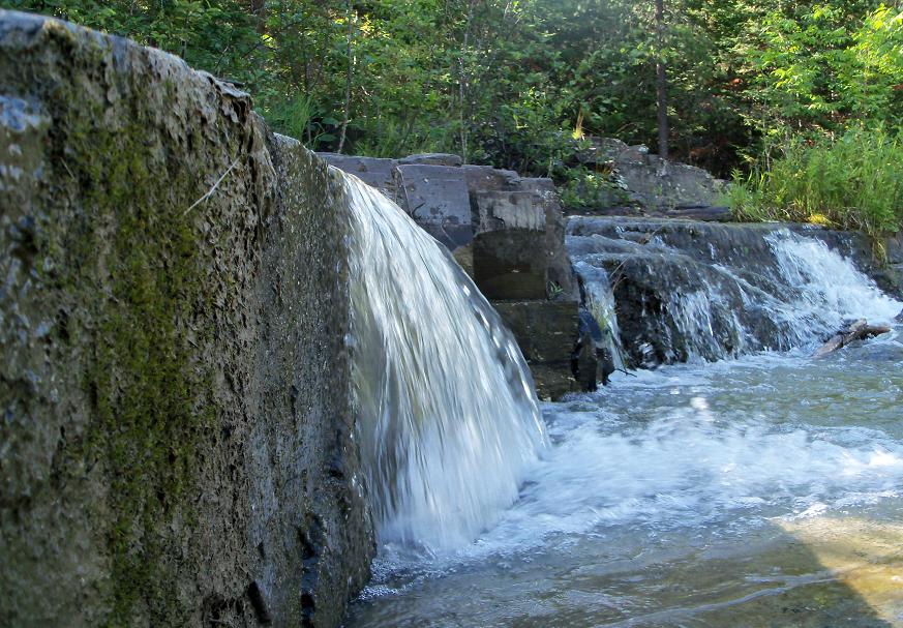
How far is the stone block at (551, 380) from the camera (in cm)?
498.0
